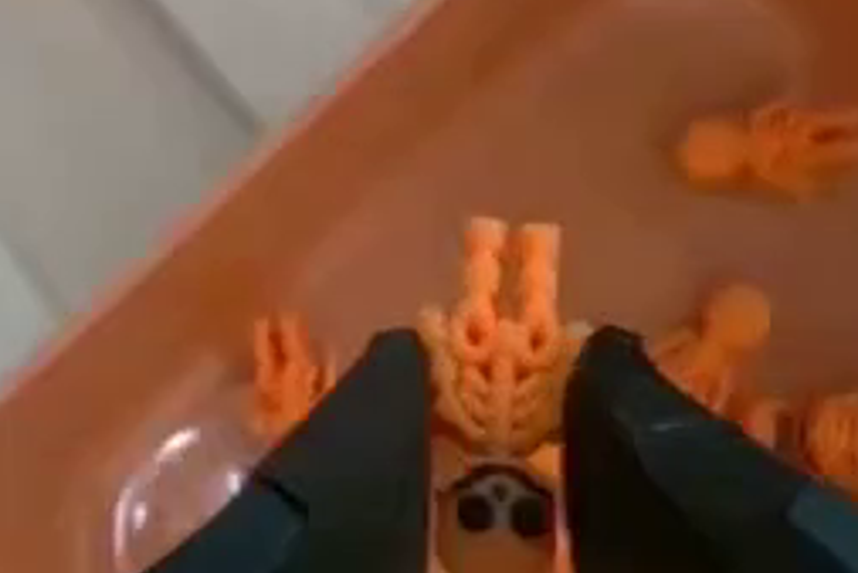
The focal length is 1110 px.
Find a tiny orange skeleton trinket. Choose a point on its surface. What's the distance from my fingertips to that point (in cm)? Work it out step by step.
Where the fingertips would meet: pixel (514, 403), depth ~ 10.9 cm
Tiny orange skeleton trinket: pixel (781, 150), depth ~ 20.6 cm
Ahead = object depth - fingertip depth = 20.6 - 10.9 = 9.7 cm
Right of the fingertips ~ 5.9 cm
Down from the fingertips ~ -3.0 cm
Straight-line distance = sqrt(ahead**2 + right**2 + down**2) = sqrt(9.7**2 + 5.9**2 + (-3.0)**2) = 11.7 cm
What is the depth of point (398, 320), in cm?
21.4
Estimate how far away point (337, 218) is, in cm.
21.5
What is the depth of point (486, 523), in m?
0.101
